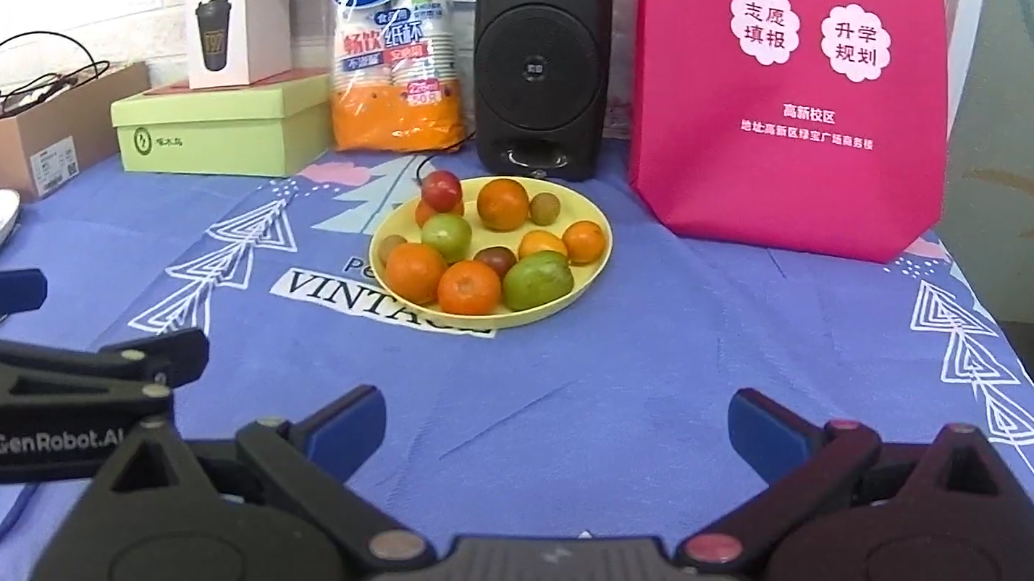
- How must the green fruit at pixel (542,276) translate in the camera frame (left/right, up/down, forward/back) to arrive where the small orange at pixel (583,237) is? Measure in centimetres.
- right 2.9 cm, up 2.7 cm, forward 4.8 cm
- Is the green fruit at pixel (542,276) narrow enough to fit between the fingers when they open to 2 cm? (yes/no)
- no
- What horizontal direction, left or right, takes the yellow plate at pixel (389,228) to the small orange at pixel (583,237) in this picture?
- right
